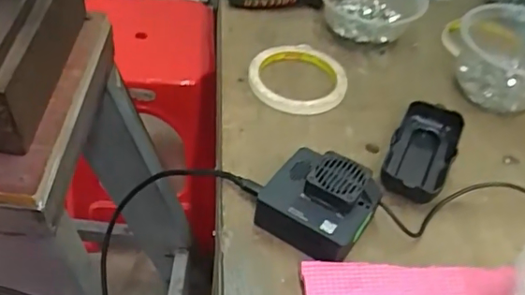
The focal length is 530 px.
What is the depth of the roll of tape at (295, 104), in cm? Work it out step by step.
Edges: (248, 79), (347, 79)
True size ≈ 10.0 cm
Apparent size = 347 - 248 = 99 px
Depth = focal length * true size / apparent size = 530 * 10.0 / 99 = 53.5 cm
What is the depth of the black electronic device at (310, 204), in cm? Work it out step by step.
Edges: (274, 175), (365, 228)
True size ≈ 8.2 cm
Apparent size = sqrt((365 - 274)^2 + (228 - 175)^2) = 105 px
Depth = focal length * true size / apparent size = 530 * 8.2 / 105 = 41.4 cm
